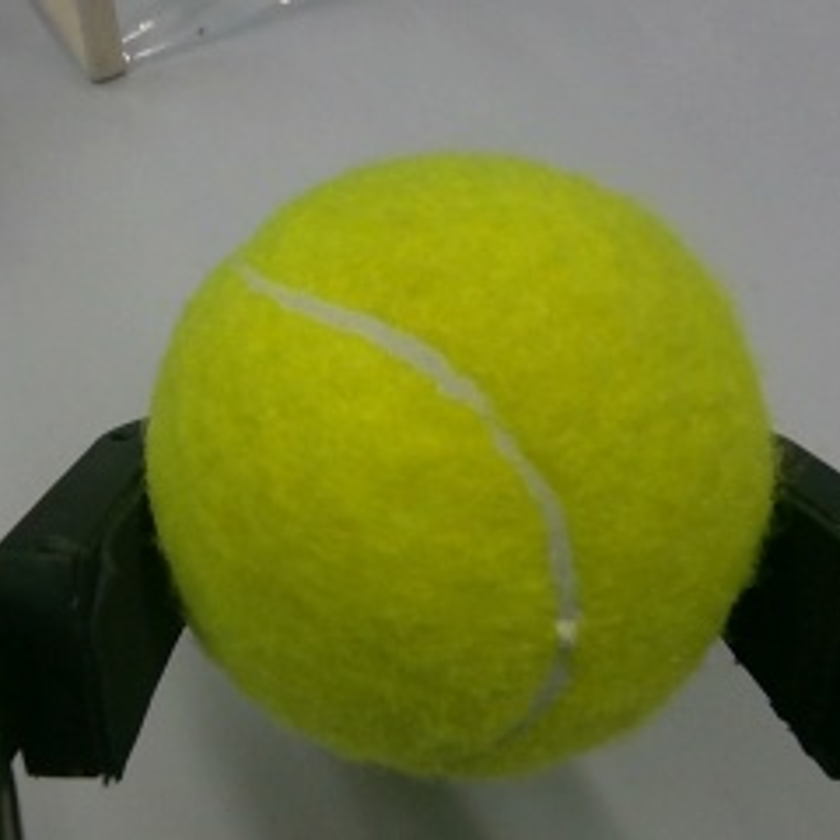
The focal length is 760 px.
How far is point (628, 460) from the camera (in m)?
0.059
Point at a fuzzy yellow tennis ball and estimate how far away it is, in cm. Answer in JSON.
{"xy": [460, 432], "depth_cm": 5.8}
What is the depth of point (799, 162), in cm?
19.5
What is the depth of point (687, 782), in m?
0.129
